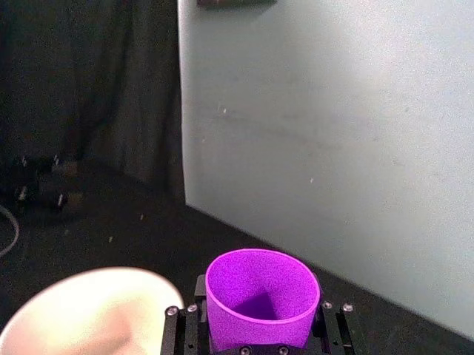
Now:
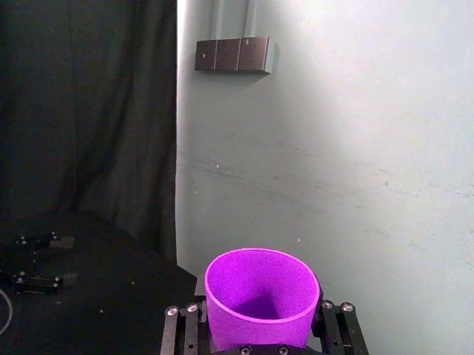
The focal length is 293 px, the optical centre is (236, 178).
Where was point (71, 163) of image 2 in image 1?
[73, 109]
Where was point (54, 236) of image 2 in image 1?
[56, 160]
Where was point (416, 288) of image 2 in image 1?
[437, 220]
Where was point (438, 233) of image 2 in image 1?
[463, 158]
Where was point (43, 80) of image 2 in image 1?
[35, 15]
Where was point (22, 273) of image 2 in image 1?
[24, 188]
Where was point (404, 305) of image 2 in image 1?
[422, 238]
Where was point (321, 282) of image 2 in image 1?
[335, 222]
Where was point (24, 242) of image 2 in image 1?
[24, 161]
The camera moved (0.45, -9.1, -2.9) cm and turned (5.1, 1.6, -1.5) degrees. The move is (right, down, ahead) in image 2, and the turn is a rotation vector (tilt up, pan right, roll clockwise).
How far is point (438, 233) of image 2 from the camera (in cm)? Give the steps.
In image 1: (463, 158)
Lens distortion: small
Without the rotation = (463, 158) rotated by (-5.1, -1.6, 1.5) degrees = (450, 190)
Parallax in y = 190 - 233 = -43 px
Pixels from centre = 190 - 178 = 12 px
Depth = (focal length * move down - pixels from centre * move ahead) / parallax = (293 * (-9.1) - 12 * (-2.9)) / (-43) = (-2666.3 - (-34.8)) / (-43) = -2631.5 / (-43) = 61.2 cm
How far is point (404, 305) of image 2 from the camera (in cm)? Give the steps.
In image 1: (422, 238)
Lens distortion: small
Without the rotation = (422, 238) rotated by (-5.1, -1.6, 1.5) degrees = (413, 269)
Parallax in y = 269 - 305 = -36 px
Pixels from centre = 269 - 178 = 91 px
Depth = (focal length * move down - pixels from centre * move ahead) / parallax = (293 * (-9.1) - 91 * (-2.9)) / (-36) = (-2666.3 - (-263.9)) / (-36) = -2402.4 / (-36) = 66.7 cm
